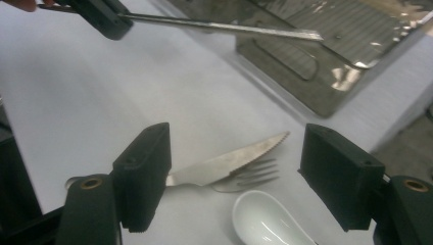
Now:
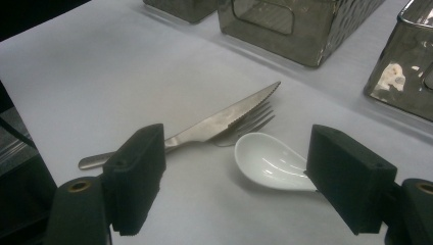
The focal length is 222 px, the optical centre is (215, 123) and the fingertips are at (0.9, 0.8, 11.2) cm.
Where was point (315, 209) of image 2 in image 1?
out of view
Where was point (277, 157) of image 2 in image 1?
[277, 223]
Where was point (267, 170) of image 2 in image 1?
[266, 237]
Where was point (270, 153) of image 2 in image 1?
[269, 217]
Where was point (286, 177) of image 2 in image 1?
out of view
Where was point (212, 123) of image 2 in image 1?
[214, 166]
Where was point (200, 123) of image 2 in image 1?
[201, 163]
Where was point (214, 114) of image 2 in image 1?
[217, 157]
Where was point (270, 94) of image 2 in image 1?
[277, 144]
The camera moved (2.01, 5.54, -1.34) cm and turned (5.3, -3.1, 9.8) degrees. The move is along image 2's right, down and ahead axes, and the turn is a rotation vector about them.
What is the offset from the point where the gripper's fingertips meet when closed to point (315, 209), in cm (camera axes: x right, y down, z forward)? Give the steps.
Same point in image 1: out of view, so can't triangulate
Depth ≈ 16.2 cm
Right of the camera = (x - centre x) * depth / focal length = (315 - 215) * 16.2 / 222 = 7.3 cm
Down from the camera = (y - centre y) * depth / focal length = (209 - 123) * 16.2 / 222 = 6.3 cm
Offset = (right, down, depth) - fingertips = (7.3, 6.3, 16.2) - (0.9, 0.8, 11.2) = (6.4, 5.5, 5.0) cm
Is that point where the fingertips would close? no
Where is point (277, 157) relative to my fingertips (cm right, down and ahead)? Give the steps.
Same point in image 1: (277, 223)
Lens distortion: small
Without the rotation = (277, 223) rotated by (-5.3, 3.1, -9.8) degrees = (312, 237)
Parallax in y = 237 - 157 = 80 px
Pixels from centre = 237 - 123 = 114 px
Depth = (focal length * move down - pixels from centre * move ahead) / parallax = (222 * 5.54 - 114 * (-1.34)) / 80 = (1229.88 - (-152.76)) / 80 = 1382.64 / 80 = 17.3 cm
Right of the camera = (x - centre x) * depth / focal length = (277 - 215) * 17.3 / 222 = 4.8 cm
Down from the camera = (y - centre y) * depth / focal length = (157 - 123) * 17.3 / 222 = 2.6 cm
Offset = (right, down, depth) - fingertips = (4.8, 2.6, 17.3) - (0.9, 0.8, 11.2) = (3.9, 1.8, 6.1) cm
Is that point where the fingertips would close? no
